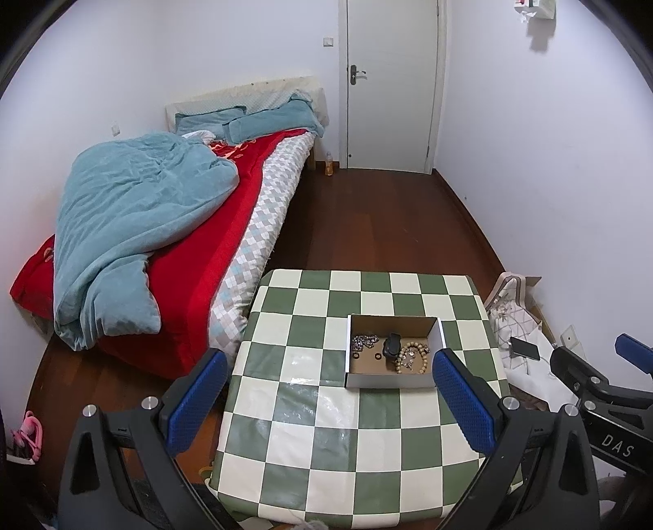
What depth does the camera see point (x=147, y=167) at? roughly 77.8 cm
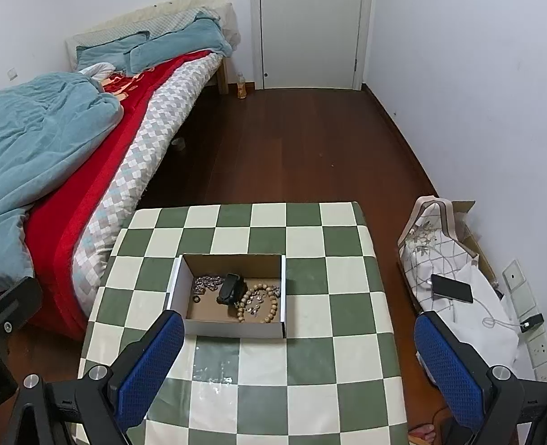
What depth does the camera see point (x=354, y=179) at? roughly 136.8 cm
